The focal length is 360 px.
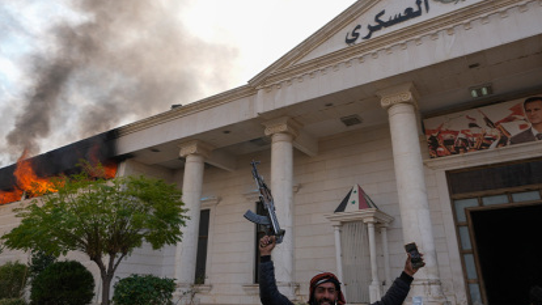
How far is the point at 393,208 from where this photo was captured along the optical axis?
13011 millimetres

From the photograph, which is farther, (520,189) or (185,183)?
(185,183)

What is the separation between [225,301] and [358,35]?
11.7 meters

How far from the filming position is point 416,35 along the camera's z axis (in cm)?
1028

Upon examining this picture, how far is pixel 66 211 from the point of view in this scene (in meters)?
9.58

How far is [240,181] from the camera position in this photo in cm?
1703

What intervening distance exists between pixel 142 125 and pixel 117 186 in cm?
630

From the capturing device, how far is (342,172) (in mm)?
14552

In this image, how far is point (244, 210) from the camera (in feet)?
54.1

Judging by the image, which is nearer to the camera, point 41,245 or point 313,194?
point 41,245

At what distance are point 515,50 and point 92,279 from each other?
1466cm

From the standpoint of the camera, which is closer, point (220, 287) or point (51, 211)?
point (51, 211)

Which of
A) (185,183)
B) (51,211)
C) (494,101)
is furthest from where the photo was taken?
(185,183)

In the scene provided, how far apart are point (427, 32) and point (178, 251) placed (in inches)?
433

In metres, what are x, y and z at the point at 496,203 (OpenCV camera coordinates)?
(7.32, 1.64, 11.57)

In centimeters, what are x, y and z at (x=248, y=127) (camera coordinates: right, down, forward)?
(-86, -96, 1389)

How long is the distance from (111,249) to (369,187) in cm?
896

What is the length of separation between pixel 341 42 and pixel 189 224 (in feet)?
27.5

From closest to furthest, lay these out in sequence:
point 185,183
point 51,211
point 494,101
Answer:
point 51,211 < point 494,101 < point 185,183

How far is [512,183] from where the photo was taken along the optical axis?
11.4 m

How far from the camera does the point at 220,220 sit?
1698cm

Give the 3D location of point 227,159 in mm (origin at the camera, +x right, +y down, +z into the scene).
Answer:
(-2007, 287, 16904)

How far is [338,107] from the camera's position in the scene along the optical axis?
1240 cm
